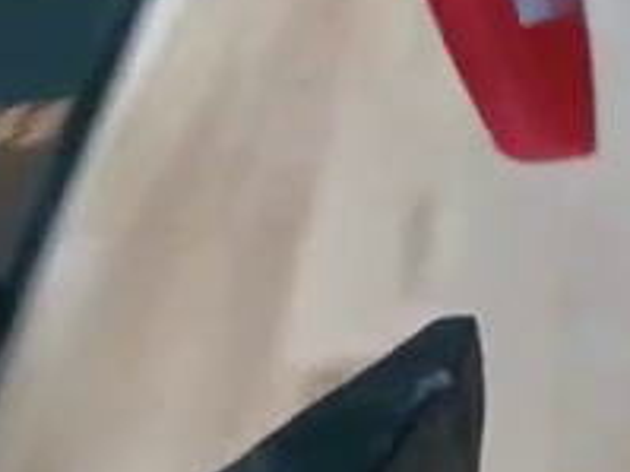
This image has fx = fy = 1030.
How far does the point at column 1, row 201 sit from the point at column 457, row 128? (Unit: cm) 18.0
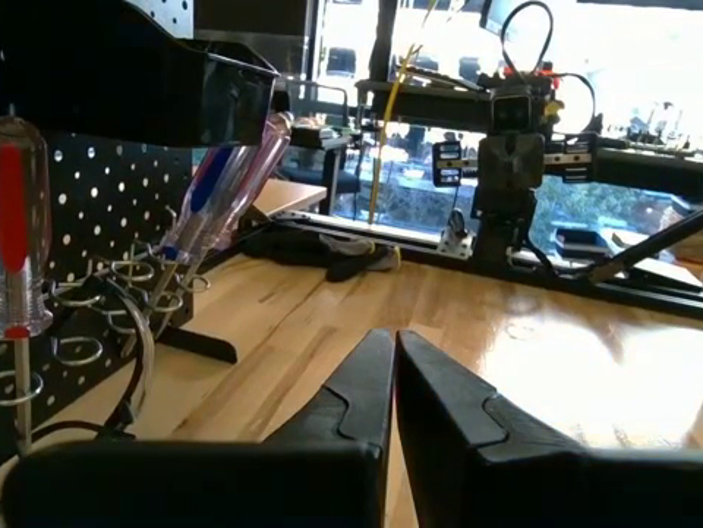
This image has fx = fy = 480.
How far does the point at column 359, row 269 sit from the point at column 277, row 263? (Unit: cm) 12.0
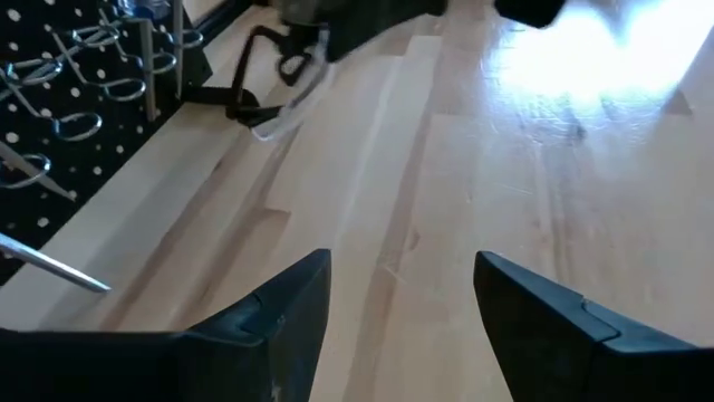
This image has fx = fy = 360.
How far does the point at column 431, row 347 sit from the point at column 336, row 105? (Unit: cm) 25.3
